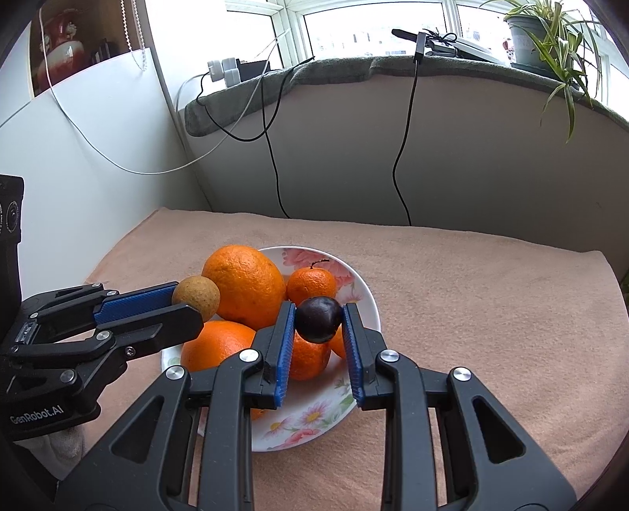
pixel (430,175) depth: 13.0 inches.
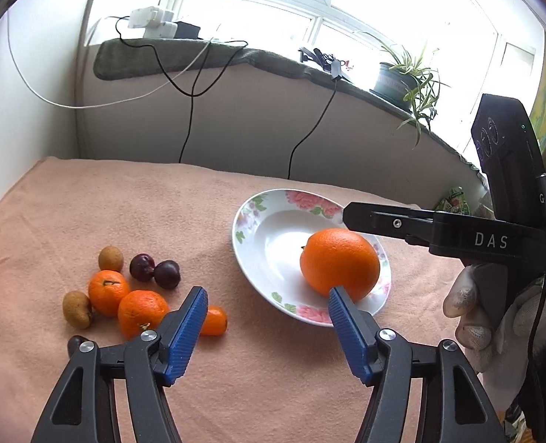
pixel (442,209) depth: 28.8 inches.
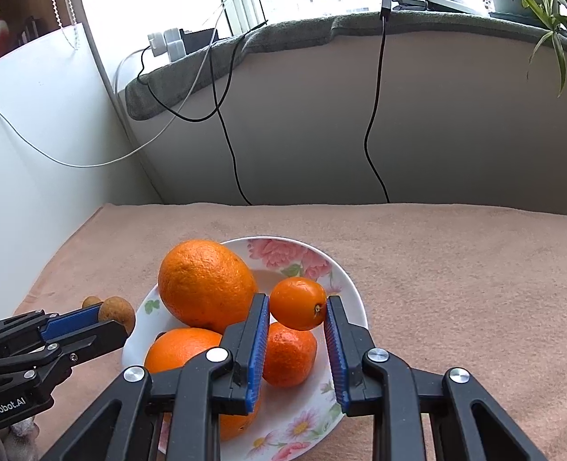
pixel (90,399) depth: 6.6 inches.
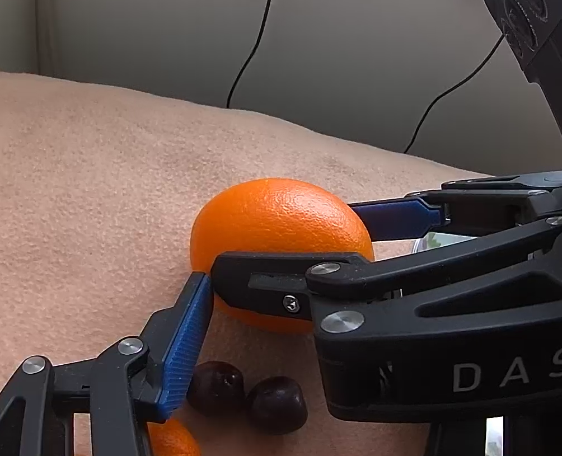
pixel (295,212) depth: 4.7 inches.
